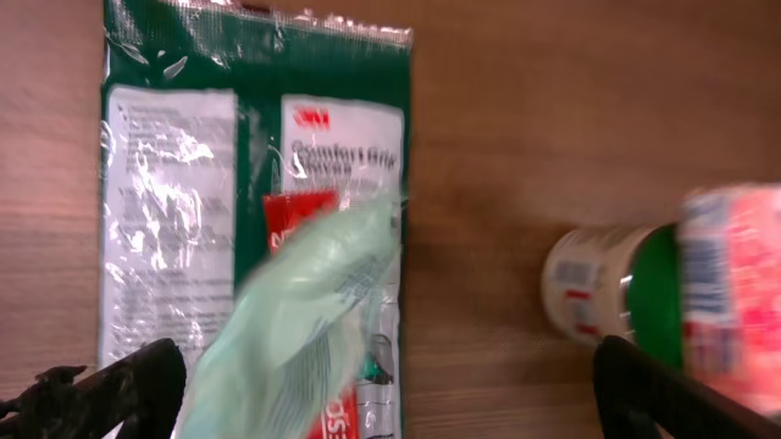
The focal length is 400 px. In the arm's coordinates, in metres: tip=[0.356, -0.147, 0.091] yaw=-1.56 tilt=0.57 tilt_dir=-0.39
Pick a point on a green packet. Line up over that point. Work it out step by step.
Green packet: at (256, 107)
Going straight down, the gripper lands at: (344, 308)
Offset right in the picture ≈ -0.040 m
Offset up in the picture ≈ 0.090 m
Picture right, in the arm's axes = (cos(yaw), sin(yaw)) = (cos(-1.56), sin(-1.56)) = (0.011, -1.000)
Picture up, in the arm's axes = (-sin(yaw), cos(yaw)) = (1.000, 0.011)
Move = offset right × picture right + offset up × picture up = -0.040 × (0.011, -1.000) + 0.090 × (1.000, 0.011) = (0.090, 0.041) m
Target = tip + move = (0.356, -0.147) + (0.090, 0.041) = (0.446, -0.106) m
Distance to move = √(0.090² + 0.041²) = 0.099 m
Lined up before moving (within 0.02 m)? 0.099 ≥ 0.02, so no
